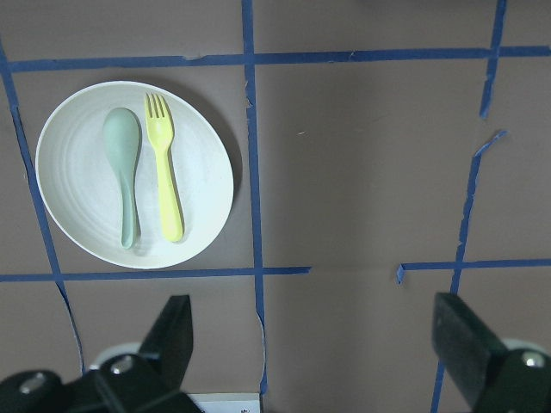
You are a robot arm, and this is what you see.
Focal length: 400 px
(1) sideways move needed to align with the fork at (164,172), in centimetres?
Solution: 14.1 left
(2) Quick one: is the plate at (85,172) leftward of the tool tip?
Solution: Yes.
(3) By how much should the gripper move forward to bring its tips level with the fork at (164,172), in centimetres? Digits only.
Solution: 26.8
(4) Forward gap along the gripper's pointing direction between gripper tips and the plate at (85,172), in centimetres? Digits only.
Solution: 27.3
